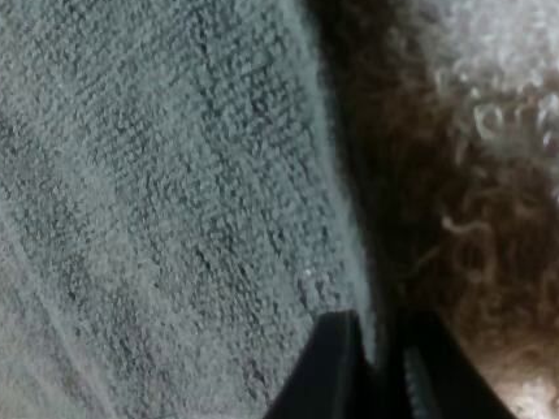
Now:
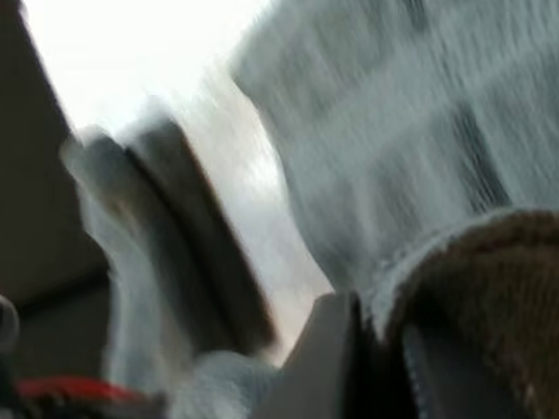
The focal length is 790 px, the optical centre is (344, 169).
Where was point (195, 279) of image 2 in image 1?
out of view
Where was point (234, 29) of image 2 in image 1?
out of view
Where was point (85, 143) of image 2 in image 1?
out of view
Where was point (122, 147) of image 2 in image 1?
out of view
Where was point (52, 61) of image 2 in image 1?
out of view
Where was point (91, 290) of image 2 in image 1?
out of view
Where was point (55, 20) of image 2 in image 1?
out of view
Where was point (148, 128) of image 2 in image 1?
out of view
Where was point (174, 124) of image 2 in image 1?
out of view
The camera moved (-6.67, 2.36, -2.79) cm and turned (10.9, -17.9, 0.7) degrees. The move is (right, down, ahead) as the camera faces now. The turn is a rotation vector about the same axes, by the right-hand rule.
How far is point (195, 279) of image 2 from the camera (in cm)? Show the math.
Same point in image 1: out of view, so can't triangulate
Depth ≈ 44.4 cm
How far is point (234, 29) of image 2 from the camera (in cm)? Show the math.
Same point in image 1: out of view, so can't triangulate
Depth ≈ 36.5 cm
